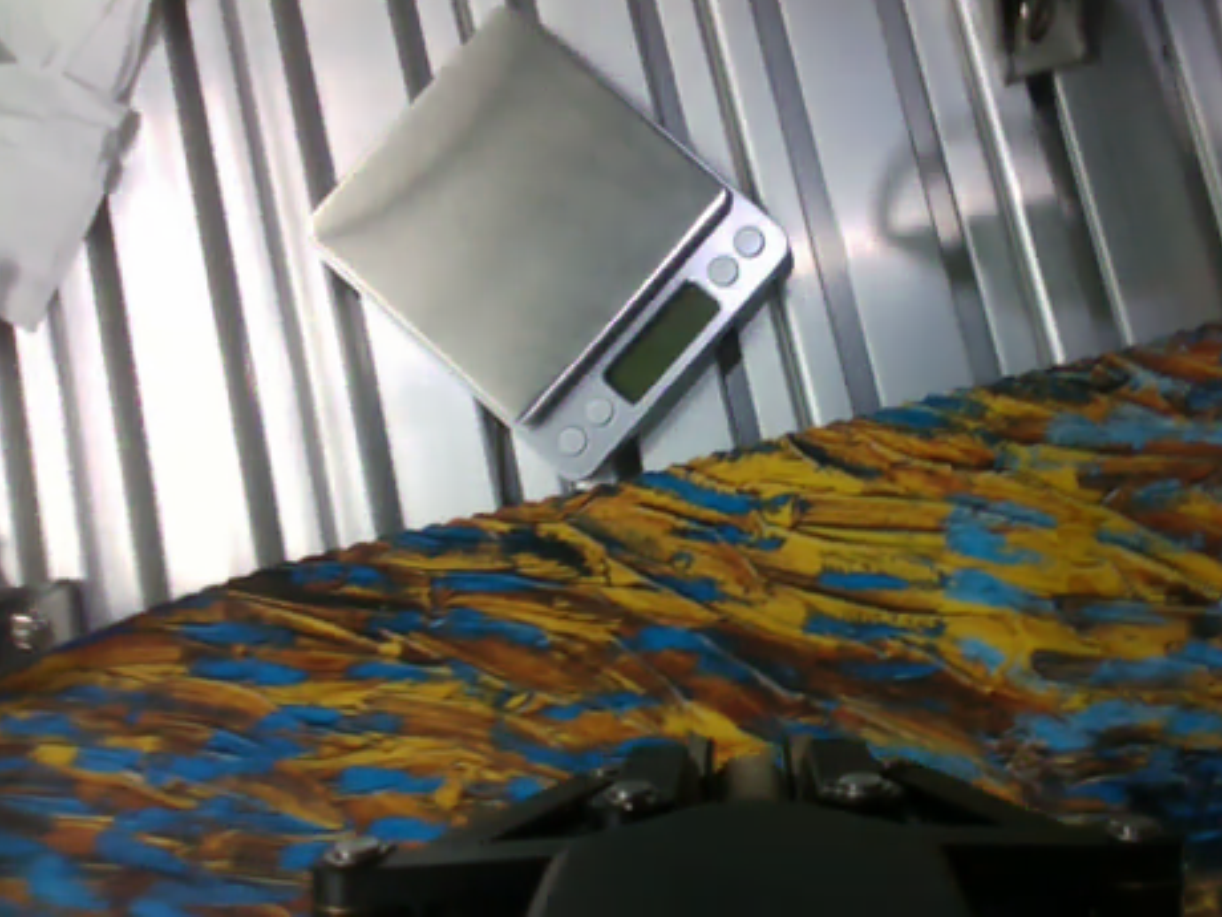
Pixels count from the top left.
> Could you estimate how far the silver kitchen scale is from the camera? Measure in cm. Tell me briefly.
The depth of the silver kitchen scale is 38.0 centimeters.
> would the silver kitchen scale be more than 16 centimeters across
no
